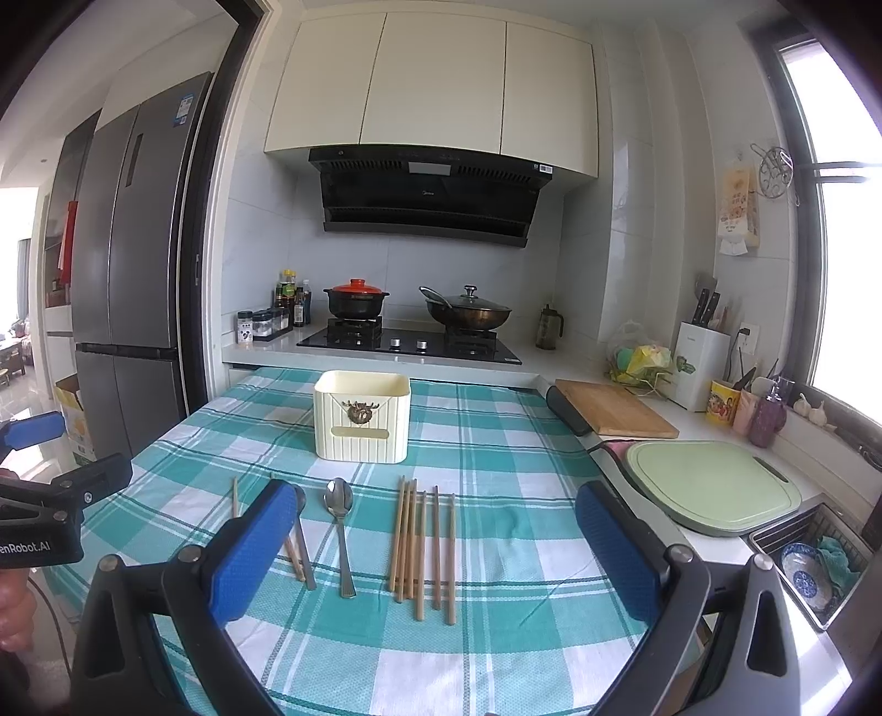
Does the cream ribbed plastic holder box have a width larger than 22 centimetres?
=> nope
Out of the metal spoon at pixel x=338, y=493 and the chopstick at pixel x=393, y=568, which is closer in?
=> the chopstick
Could you estimate how far the cream ribbed plastic holder box is from the camera in centimeters?
=> ~52.6 centimetres
